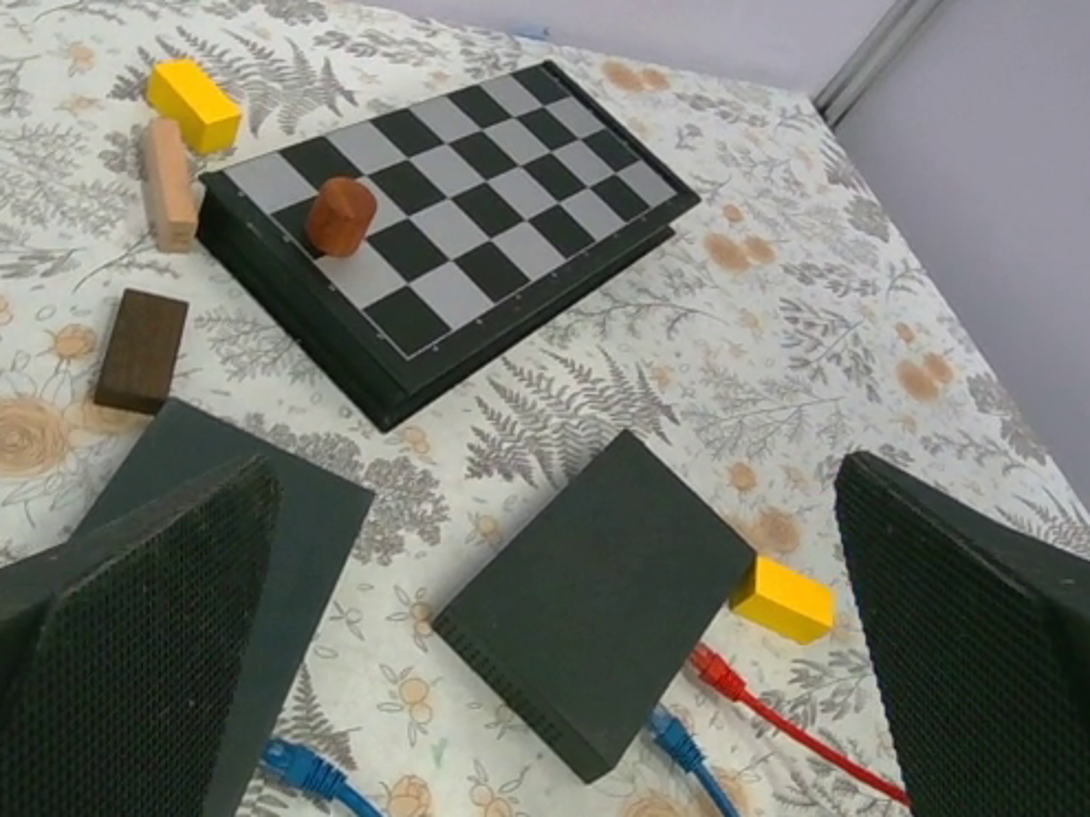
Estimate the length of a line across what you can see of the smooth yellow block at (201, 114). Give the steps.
True size ≈ 5.8 cm
Endpoints: (154, 67), (230, 144)
Size in pixels = √((230 − 154)² + (144 − 67)²) = 108 px
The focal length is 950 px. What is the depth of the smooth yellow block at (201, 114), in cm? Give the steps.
Depth = focal length × true size ÷ size in pixels = 950 × 5.8 ÷ 108 = 51.0 cm
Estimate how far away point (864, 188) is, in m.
0.907
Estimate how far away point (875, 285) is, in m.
0.801
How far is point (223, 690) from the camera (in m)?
0.125
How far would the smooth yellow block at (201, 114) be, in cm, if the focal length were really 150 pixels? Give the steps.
Depth = focal length × true size ÷ size in pixels = 150 × 5.8 ÷ 108 = 8.1 cm
